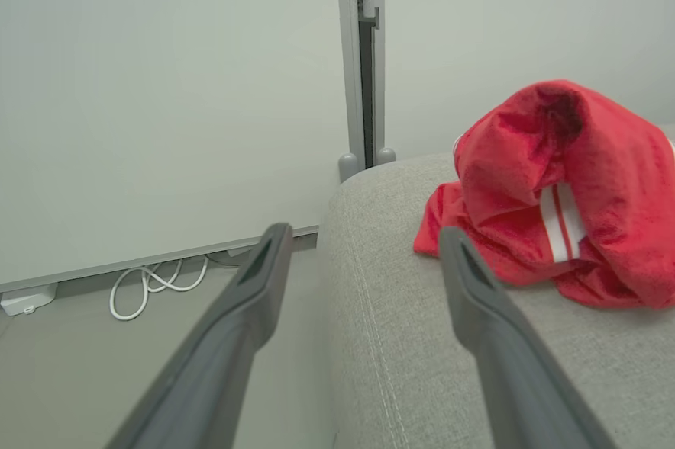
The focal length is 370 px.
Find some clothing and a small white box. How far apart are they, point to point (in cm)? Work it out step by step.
Clothing: pixel (579, 201), depth ≈ 22.4 cm
Small white box: pixel (23, 300), depth ≈ 74.8 cm
Difference across the image ≈ 86.5 cm
Depth difference = 74.8 − 22.4 = 52.4 cm
Distance = √(difference across the image² + depth difference²) = √(86.5² + 52.4²) = 101.1 cm
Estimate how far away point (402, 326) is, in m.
0.271
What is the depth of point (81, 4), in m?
0.511
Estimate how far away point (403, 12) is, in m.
0.625
